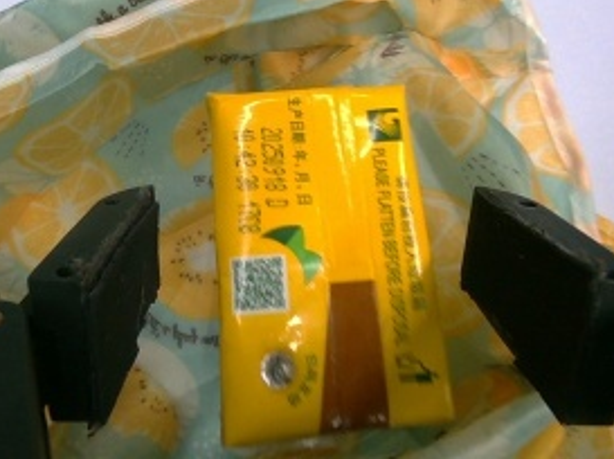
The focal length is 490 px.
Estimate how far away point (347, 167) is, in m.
0.092
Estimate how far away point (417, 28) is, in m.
0.176
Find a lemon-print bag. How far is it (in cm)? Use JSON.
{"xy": [37, 115], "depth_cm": 13.9}
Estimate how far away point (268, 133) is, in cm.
9.3
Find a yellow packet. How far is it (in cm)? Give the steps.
Position in the image: (333, 365)
Endpoints: (315, 91), (338, 430)
Apparent size = √((338 - 315)² + (430 - 91)²) = 340 px
Actual size ≈ 6.1 cm
Distance from the camera = focal length × actual size / apparent size = 490 × 6.1 / 340 = 8.8 cm
